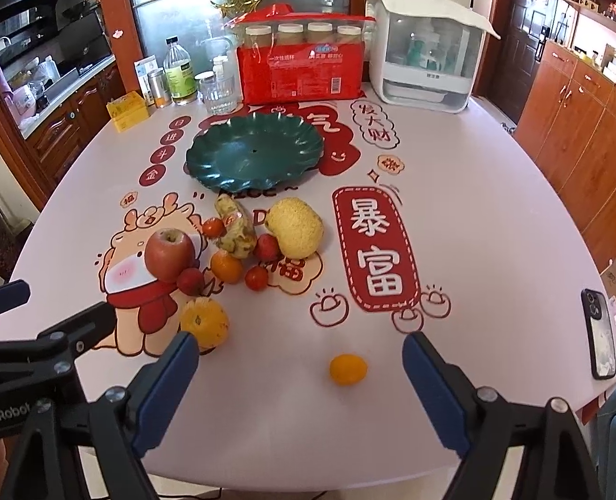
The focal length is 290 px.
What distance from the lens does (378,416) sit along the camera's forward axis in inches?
9.77

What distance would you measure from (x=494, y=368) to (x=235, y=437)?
0.302 meters

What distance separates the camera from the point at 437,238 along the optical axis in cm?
38.0

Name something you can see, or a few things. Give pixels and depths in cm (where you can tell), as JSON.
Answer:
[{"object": "phone", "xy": [600, 338]}, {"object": "plate", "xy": [254, 152], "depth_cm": 48.0}]

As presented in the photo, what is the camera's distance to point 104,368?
265 millimetres

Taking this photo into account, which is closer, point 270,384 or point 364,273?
point 270,384

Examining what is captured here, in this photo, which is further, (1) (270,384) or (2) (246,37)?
(2) (246,37)

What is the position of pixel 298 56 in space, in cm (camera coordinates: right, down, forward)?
(-1.7, -41.9, 51.8)

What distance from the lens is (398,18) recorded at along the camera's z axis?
1.455ft

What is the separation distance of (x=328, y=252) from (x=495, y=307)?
0.240 m

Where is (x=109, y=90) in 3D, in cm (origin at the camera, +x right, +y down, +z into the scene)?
(-137.6, -113.2, 141.1)

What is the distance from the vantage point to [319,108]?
1.974ft

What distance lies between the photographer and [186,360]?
0.334 ft

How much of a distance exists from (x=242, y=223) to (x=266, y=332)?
5.10 inches

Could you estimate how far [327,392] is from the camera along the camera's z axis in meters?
0.265

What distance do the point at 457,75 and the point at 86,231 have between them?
2.789 ft

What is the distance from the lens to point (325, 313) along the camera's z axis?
1.039ft

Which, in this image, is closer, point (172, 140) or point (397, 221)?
point (397, 221)
